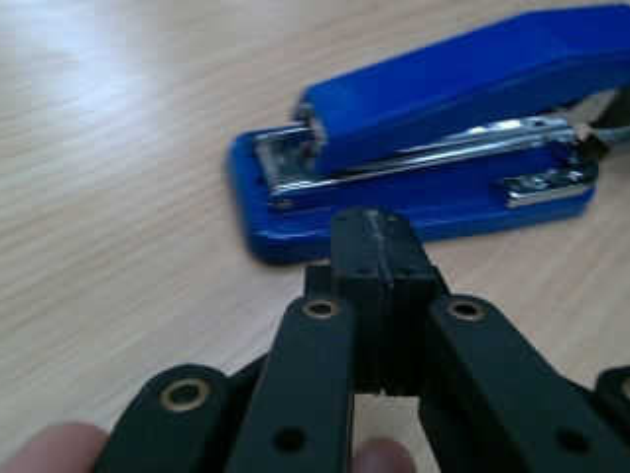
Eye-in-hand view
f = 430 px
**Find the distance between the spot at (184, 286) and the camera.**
~12.1 cm

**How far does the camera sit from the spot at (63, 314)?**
~11.2 cm

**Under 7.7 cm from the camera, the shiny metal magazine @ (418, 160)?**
No

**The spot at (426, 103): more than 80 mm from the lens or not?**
Yes

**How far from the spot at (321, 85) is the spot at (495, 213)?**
~7.1 cm

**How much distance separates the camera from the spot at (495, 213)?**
~14.2 cm

